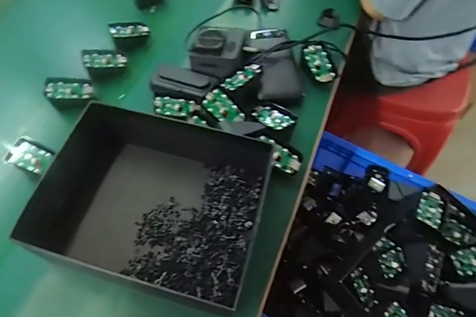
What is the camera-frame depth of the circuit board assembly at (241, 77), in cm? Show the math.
Opposite edges: (224, 88), (259, 64)
True size parallel to the image plane ≈ 6.3 cm
Size in pixels = sqrt((259 - 224)^2 + (88 - 64)^2) = 42 px
Focal length ≈ 340 px
Distance = focal length * true size / size in pixels = 340 * 6.3 / 42 = 51.0 cm
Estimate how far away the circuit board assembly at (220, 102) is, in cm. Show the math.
Opposite edges: (212, 89), (243, 120)
True size parallel to the image plane ≈ 6.3 cm
Size in pixels = sqrt((243 - 212)^2 + (120 - 89)^2) = 44 px
Distance = focal length * true size / size in pixels = 340 * 6.3 / 44 = 48.7 cm
